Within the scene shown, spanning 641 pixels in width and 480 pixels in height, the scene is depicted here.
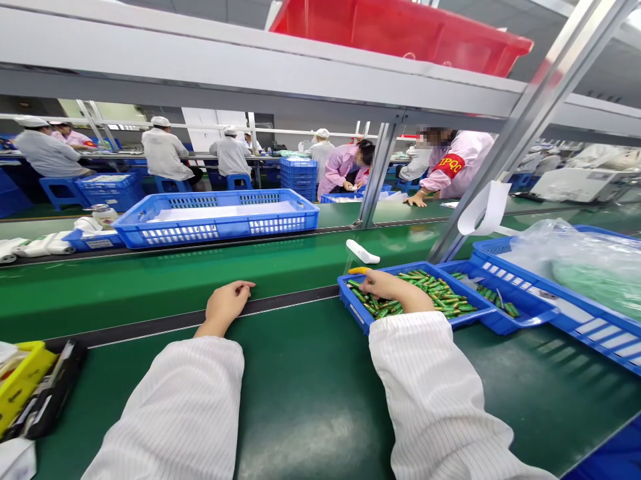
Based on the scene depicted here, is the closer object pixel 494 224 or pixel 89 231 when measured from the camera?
pixel 494 224

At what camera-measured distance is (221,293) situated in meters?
0.387

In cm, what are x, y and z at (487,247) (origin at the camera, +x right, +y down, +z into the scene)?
(43.3, 2.5, 55.8)

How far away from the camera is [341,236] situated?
2.852ft

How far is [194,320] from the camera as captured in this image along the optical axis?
0.391 meters

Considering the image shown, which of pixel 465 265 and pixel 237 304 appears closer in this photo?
pixel 237 304

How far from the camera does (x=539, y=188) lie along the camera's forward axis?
1.889 meters

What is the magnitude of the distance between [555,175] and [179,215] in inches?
106.09

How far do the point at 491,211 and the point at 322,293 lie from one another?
39.0 cm

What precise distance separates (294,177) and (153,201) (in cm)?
238.9

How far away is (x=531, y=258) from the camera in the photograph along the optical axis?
0.600 m

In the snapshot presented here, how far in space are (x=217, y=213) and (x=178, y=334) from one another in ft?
2.334

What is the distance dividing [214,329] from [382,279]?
0.973 feet

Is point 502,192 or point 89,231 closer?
point 502,192

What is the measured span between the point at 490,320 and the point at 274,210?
93.9 cm

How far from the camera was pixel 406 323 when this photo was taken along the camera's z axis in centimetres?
26.8

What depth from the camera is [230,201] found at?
0.977 metres

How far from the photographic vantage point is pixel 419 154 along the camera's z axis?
13.897ft

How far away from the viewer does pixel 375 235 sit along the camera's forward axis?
5.544ft

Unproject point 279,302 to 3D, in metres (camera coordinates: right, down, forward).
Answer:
(-0.088, 0.175, 0.440)

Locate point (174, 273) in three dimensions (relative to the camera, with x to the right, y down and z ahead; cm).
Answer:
(-40.5, 12.1, 56.1)
